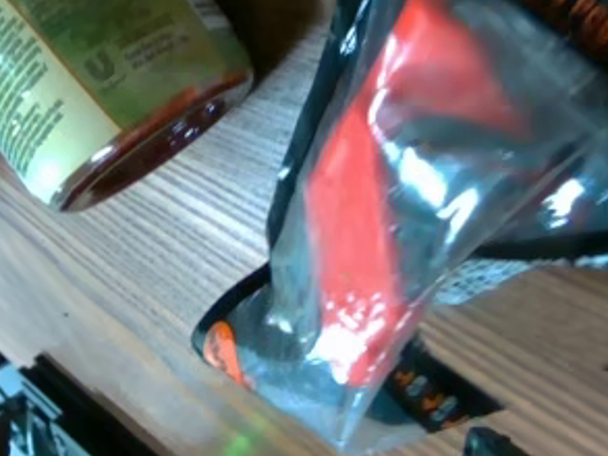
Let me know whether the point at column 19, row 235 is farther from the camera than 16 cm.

yes

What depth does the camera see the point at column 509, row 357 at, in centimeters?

That's 18.2 cm.

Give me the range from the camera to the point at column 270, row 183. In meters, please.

Depth: 0.206 m.

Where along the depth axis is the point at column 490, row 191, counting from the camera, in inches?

That's 3.8 in.

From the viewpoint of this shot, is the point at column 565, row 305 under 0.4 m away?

yes

